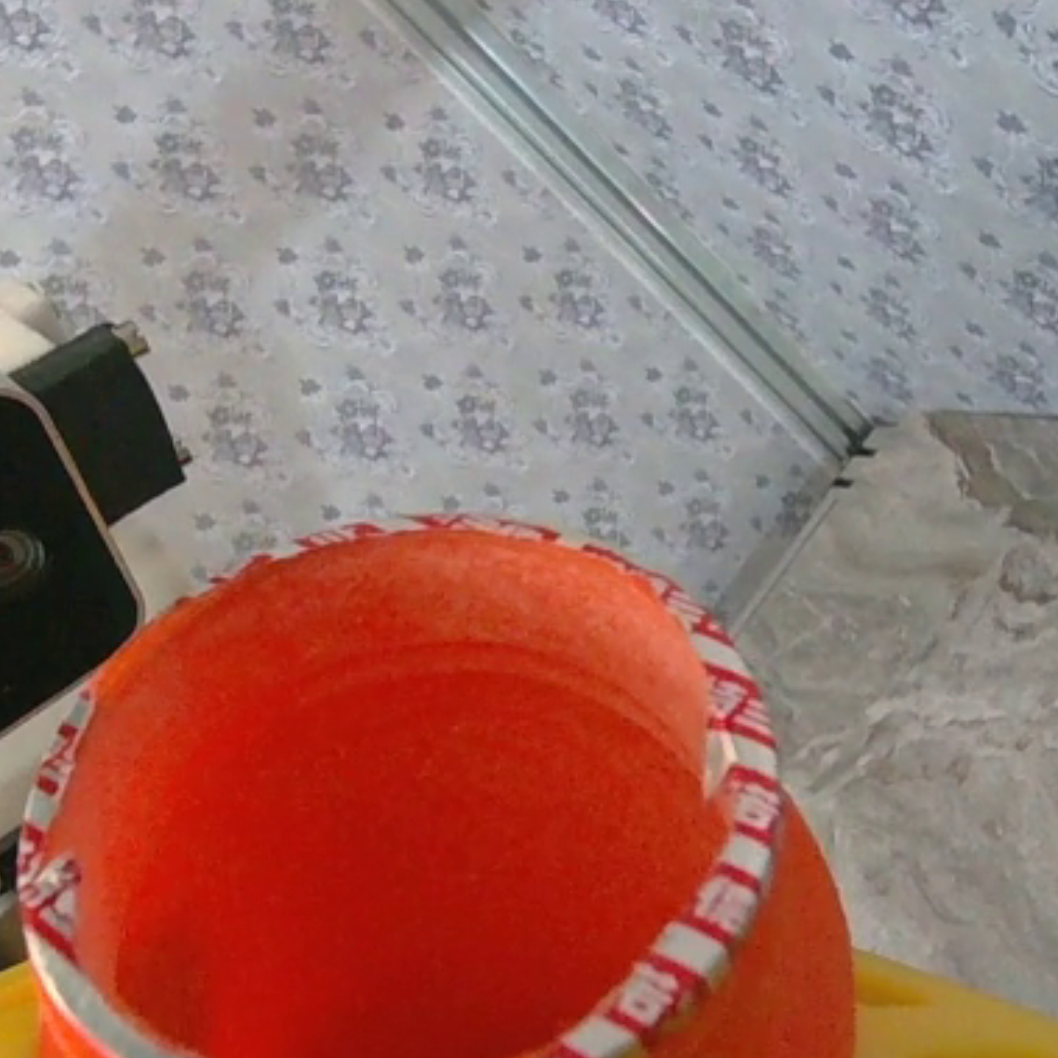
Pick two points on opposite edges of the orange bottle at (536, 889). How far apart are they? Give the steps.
True size ≈ 4.9 cm
Endpoints: (23, 889), (833, 889)
Size in pixels = 833 - 23 = 810 px
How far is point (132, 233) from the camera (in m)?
0.693
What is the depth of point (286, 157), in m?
0.713
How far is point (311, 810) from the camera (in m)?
0.088
